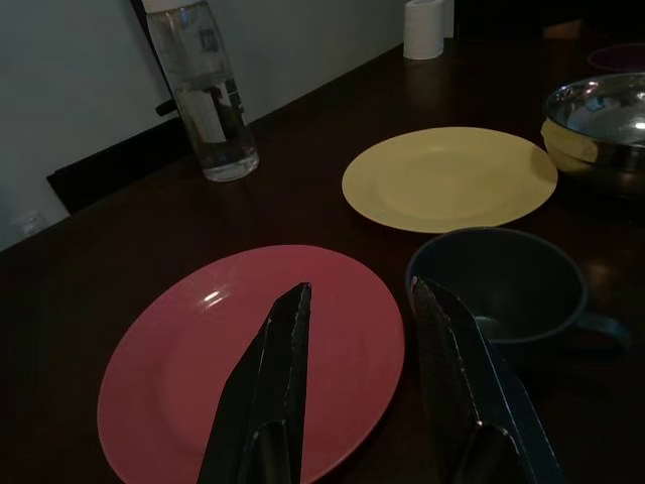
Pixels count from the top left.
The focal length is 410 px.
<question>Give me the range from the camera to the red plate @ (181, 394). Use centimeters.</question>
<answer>roughly 26.1 centimetres</answer>
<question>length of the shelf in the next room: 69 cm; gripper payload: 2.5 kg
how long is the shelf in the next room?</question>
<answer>69 cm</answer>
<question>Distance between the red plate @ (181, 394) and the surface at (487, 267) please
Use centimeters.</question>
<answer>roughly 21.4 centimetres</answer>
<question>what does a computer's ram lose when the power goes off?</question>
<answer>the data stored in it</answer>
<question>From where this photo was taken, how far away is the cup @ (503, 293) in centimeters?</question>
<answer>roughly 26.1 centimetres</answer>
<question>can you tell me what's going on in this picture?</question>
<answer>a black gripper is reaching over a dark table with a few plates, a dark mug, a shiny bowl and a clear bottle on it, in dim light.</answer>
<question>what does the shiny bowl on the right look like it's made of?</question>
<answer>metal</answer>
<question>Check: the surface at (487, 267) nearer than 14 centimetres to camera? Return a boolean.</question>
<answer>false</answer>
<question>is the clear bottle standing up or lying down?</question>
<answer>standing up</answer>
